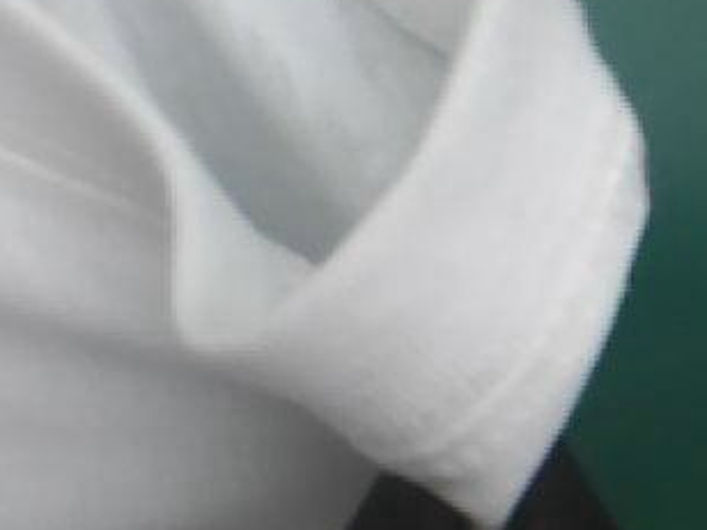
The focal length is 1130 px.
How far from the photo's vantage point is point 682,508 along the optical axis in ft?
0.502

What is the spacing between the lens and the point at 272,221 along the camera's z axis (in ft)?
0.447

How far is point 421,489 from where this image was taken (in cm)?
10.2

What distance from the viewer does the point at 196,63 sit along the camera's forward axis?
0.434 ft

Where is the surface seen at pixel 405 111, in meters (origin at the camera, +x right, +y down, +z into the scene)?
(0.006, -0.018, 0.133)

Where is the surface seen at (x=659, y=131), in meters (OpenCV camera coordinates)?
(0.038, -0.016, 0.136)

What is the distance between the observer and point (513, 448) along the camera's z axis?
107 millimetres

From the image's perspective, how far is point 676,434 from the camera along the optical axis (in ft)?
0.490

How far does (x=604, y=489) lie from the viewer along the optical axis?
15.2 cm

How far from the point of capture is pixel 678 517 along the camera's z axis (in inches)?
6.04

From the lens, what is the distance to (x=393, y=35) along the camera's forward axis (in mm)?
133

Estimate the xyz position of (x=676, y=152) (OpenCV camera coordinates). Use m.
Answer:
(0.040, -0.014, 0.137)
